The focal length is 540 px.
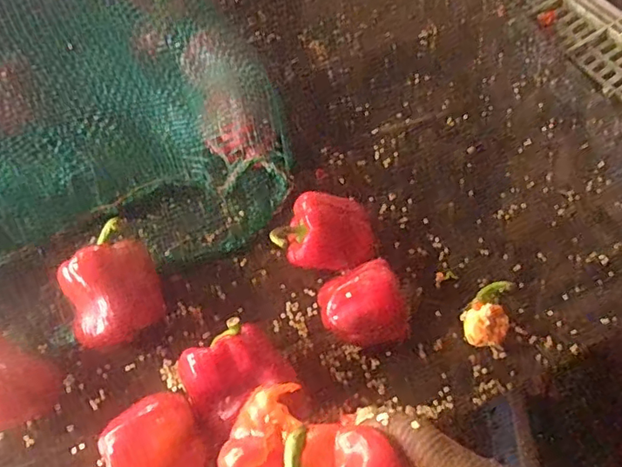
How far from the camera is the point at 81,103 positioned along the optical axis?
0.567m

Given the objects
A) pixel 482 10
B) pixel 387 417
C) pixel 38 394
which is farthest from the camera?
pixel 482 10

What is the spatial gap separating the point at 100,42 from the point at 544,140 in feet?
1.647

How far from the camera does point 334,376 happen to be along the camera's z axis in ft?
1.607

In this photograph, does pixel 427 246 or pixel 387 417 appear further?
pixel 427 246

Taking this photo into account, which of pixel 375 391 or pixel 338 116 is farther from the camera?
pixel 338 116

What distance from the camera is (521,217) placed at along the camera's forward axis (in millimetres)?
564

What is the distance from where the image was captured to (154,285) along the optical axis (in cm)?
48.2

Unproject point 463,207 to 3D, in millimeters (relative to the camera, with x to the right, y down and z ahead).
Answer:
(163, -27, 571)

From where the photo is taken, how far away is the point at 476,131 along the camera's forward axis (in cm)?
61.0

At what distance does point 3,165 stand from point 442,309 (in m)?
0.457

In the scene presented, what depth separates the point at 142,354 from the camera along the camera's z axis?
0.494 m

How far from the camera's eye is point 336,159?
0.594 meters

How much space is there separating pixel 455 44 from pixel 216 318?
45.0cm

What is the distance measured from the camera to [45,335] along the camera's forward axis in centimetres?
49.6

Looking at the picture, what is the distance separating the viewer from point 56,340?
494 millimetres

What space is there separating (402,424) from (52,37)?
20.66 inches

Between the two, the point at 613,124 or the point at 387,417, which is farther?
the point at 613,124

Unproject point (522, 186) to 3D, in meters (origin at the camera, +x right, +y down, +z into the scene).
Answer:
(0.228, -0.050, 0.580)

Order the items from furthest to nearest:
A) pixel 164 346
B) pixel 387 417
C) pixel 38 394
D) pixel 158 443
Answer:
pixel 164 346 → pixel 38 394 → pixel 158 443 → pixel 387 417

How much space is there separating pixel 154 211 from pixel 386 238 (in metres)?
0.242

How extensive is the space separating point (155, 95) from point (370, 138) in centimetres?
24.1

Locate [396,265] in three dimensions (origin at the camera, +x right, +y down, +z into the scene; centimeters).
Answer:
(8.6, 3.2, 53.8)
